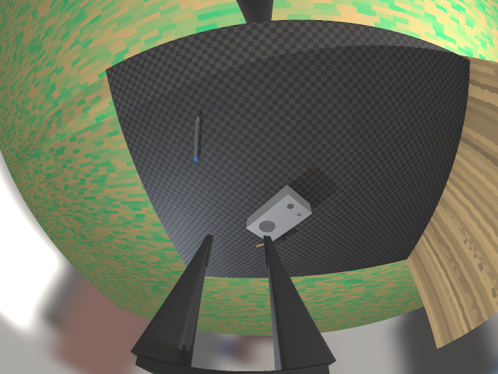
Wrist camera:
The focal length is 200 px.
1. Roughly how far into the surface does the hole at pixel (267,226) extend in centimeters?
2.6
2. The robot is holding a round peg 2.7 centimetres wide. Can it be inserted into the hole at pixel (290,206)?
no
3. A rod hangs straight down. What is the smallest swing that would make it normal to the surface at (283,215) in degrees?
0
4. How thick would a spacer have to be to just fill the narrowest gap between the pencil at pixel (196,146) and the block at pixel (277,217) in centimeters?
18.1
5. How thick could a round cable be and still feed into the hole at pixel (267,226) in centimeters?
3.9
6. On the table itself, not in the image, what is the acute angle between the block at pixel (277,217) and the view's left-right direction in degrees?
50
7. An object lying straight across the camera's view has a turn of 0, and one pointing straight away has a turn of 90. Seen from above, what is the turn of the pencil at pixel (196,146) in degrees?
81
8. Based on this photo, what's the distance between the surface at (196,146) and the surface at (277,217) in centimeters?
23.1
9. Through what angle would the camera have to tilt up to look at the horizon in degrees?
56
